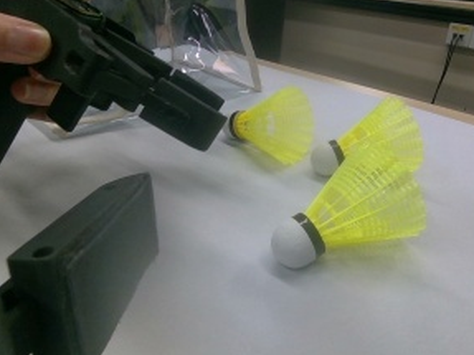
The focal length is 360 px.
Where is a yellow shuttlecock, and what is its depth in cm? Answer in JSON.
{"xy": [273, 126], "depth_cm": 30.7}
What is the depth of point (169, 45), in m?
0.378
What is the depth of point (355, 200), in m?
0.195
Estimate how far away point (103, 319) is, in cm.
6.1
